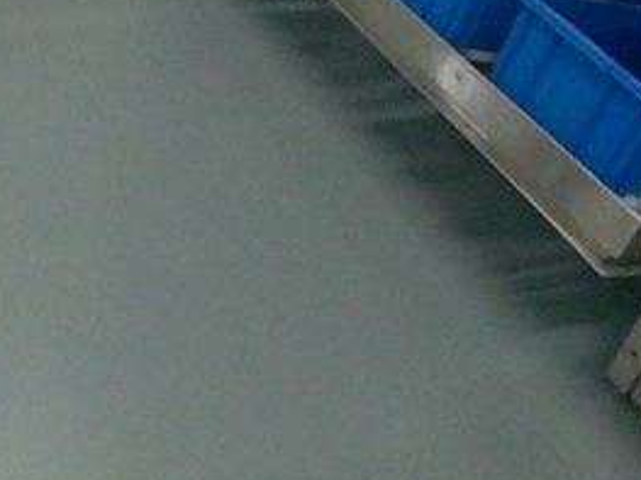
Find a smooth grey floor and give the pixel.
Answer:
(232, 386)

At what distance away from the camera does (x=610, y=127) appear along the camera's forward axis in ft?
5.03

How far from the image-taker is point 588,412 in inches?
66.33

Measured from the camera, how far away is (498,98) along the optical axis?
168.2cm

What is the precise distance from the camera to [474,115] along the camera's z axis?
1.74 meters

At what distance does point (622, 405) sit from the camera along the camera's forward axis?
67.86 inches

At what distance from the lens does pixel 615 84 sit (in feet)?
5.00

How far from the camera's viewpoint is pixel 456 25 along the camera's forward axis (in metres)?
1.80

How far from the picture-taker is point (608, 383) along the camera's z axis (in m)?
1.76
